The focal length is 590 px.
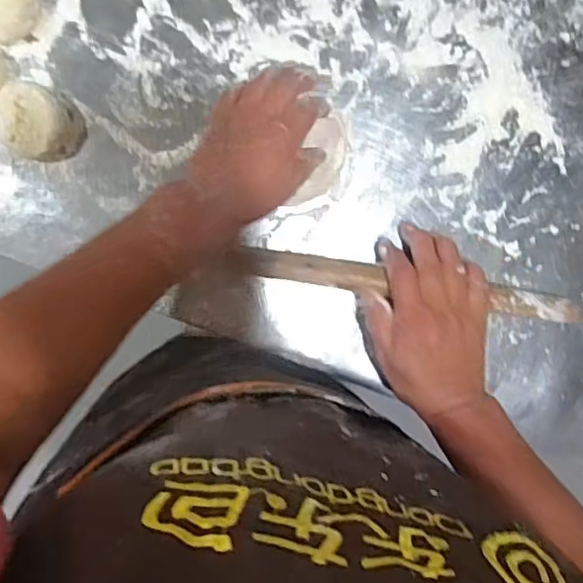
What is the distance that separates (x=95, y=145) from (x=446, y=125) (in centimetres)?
30.2

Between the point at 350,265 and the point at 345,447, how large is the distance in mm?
205

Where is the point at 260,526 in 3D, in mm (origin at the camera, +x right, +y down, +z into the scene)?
(-11, 88, 235)

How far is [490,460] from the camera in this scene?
1.435 ft

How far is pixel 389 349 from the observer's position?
1.590 ft

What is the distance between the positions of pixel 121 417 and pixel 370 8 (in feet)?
1.326

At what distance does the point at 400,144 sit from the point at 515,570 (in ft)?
1.160

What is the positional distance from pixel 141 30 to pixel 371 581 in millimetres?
436

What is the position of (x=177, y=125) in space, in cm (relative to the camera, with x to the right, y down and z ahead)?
(-9.5, -14.1, 48.8)

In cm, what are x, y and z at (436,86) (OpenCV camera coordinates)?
(12.8, -18.3, 50.5)

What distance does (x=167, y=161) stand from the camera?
48.9cm

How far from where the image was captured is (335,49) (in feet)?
1.617

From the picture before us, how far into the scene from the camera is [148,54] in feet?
1.574

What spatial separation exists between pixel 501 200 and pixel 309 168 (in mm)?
185

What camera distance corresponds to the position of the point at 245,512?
9.43 inches

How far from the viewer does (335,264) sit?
19.60 inches

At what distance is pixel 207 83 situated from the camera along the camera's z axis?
19.14 inches

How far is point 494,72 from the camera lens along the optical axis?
0.507 metres
